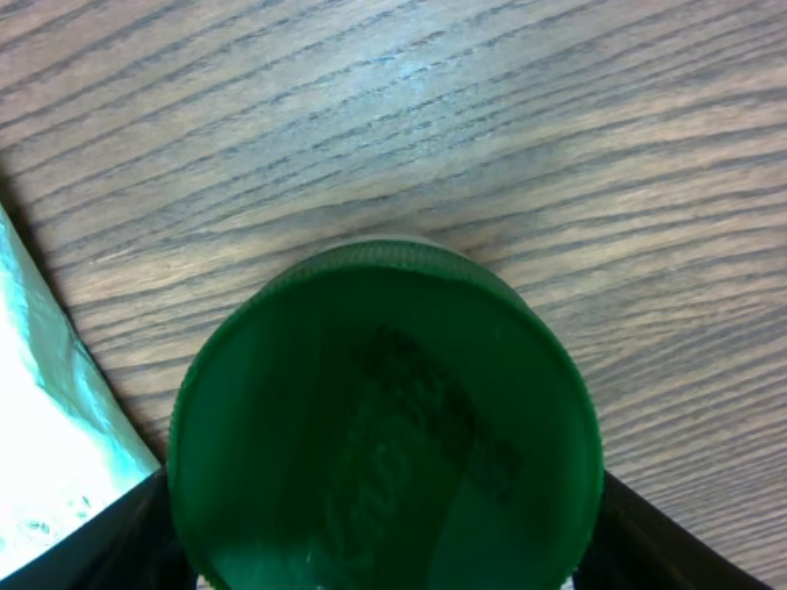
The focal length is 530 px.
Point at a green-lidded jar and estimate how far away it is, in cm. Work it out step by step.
Location: (384, 456)
Edges: (174, 414), (594, 414)
Apparent span = 594 - 174 = 420 px
Physical span ≈ 5.8 cm
Distance = focal length × physical span / apparent span = 530 × 5.8 / 420 = 7.3 cm
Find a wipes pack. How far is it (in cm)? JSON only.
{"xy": [9, 449], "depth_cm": 14.5}
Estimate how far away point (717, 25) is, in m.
0.148
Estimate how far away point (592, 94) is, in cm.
15.1
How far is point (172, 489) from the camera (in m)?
0.073
